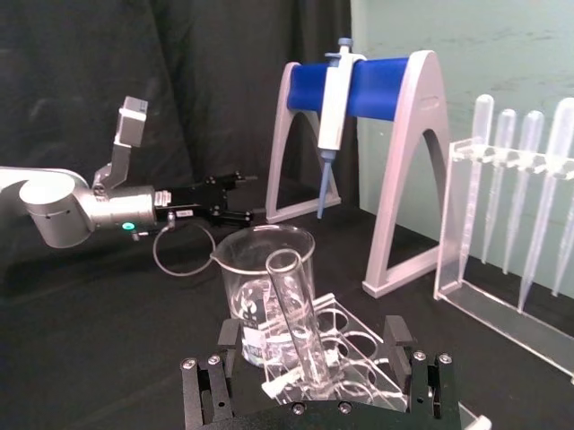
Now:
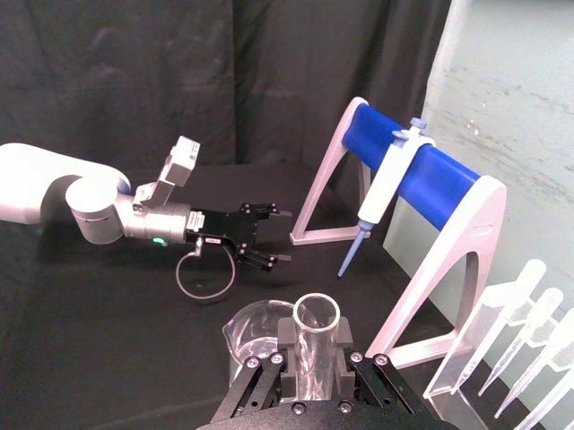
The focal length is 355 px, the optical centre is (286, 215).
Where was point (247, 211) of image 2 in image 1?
[213, 182]
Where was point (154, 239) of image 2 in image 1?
[124, 225]
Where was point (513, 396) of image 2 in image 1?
[511, 240]
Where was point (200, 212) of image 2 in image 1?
[165, 191]
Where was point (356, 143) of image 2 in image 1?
[300, 100]
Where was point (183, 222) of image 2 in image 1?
[150, 200]
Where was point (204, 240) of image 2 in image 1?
[176, 214]
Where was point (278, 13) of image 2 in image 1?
[202, 32]
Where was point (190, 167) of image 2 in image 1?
[142, 120]
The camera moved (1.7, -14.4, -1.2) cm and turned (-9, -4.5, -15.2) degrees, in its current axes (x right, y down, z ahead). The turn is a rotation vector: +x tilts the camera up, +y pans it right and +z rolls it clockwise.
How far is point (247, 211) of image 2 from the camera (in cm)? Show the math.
Same point in image 1: (213, 182)
Lens distortion: small
Without the rotation = (213, 182) rotated by (9, 4.5, 15.2) degrees = (258, 111)
Shift in y = 111 - 211 = -100 px
Pixels from centre = 111 - 215 = -104 px
Depth = (focal length · move down - pixels from centre · move ahead) / shift = (355 · (-14.4) - (-104) · (-1.2)) / (-100) = (-5112 - 124.8) / (-100) = -5236.8 / (-100) = 52.4 cm
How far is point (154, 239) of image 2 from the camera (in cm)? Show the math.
Same point in image 1: (124, 225)
Lens distortion: small
Without the rotation = (124, 225) rotated by (9, 4.5, 15.2) degrees = (164, 131)
Shift in y = 131 - 239 = -108 px
Pixels from centre = 131 - 215 = -84 px
Depth = (focal length · move down - pixels from centre · move ahead) / shift = (355 · (-14.4) - (-84) · (-1.2)) / (-108) = (-5112 - 100.8) / (-108) = -5212.8 / (-108) = 48.3 cm
